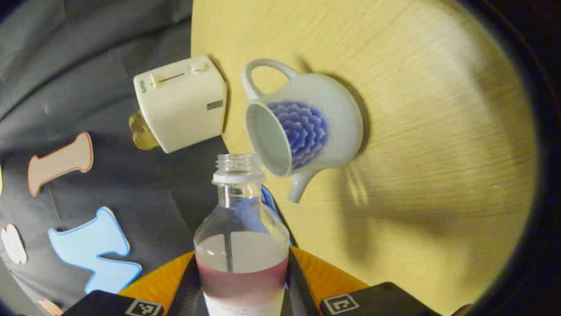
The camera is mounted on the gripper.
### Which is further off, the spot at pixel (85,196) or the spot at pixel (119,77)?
The spot at pixel (119,77)

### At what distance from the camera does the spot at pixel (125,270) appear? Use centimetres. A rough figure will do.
Approx. 32cm

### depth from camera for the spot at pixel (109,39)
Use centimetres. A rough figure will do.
Approx. 27cm

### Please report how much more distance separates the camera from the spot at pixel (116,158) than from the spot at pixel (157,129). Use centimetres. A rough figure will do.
Approx. 11cm

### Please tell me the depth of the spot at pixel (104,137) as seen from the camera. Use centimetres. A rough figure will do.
Approx. 41cm

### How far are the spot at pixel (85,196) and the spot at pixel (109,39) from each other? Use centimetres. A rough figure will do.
Approx. 49cm

